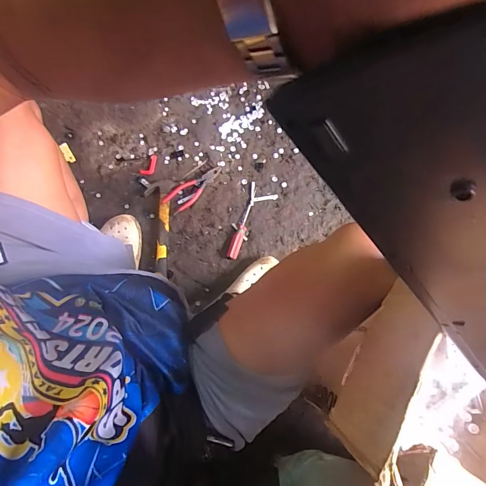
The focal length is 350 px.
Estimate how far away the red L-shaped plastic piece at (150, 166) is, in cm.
93.2
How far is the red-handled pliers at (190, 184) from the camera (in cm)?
91.3
